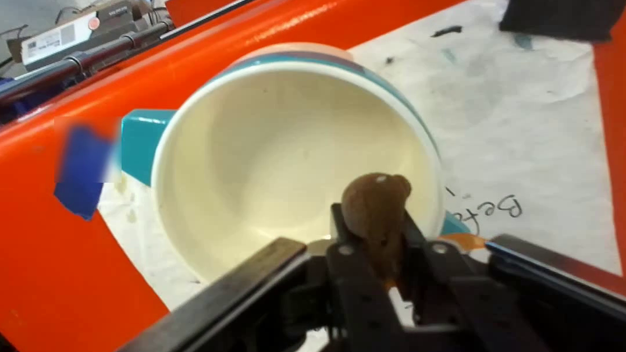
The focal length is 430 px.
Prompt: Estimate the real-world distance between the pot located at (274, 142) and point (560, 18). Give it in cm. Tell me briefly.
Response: A string stretched from the pot located at (274, 142) to point (560, 18) would measure 14.4 cm.

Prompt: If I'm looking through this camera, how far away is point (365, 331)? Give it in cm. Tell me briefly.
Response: From the viewpoint of this photo, point (365, 331) is 8.7 cm away.

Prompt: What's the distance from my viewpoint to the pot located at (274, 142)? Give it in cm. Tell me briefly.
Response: The camera sees the pot located at (274, 142) at a depth of 22.9 cm.

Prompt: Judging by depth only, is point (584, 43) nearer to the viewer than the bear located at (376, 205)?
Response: No.

